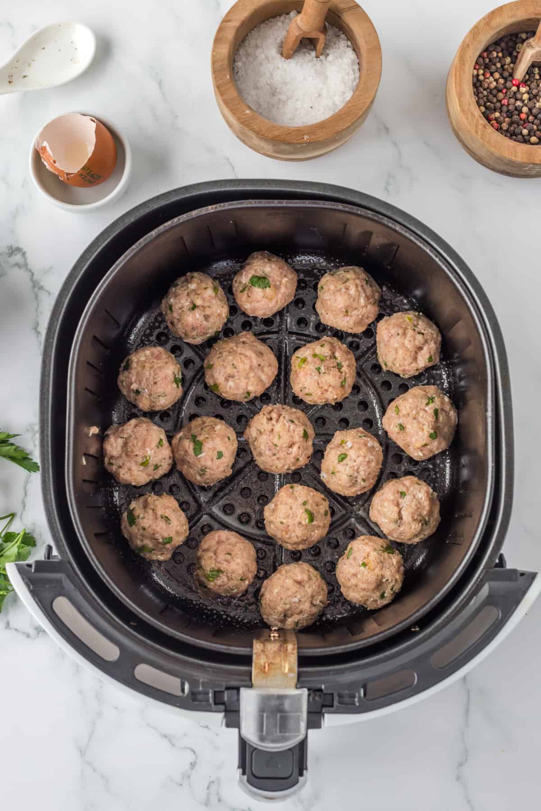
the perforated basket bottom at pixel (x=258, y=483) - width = 7.8 inches
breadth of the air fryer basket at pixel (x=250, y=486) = 8.8 inches
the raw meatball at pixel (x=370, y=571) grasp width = 1.5 inches
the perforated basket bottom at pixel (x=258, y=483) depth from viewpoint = 22.3 inches
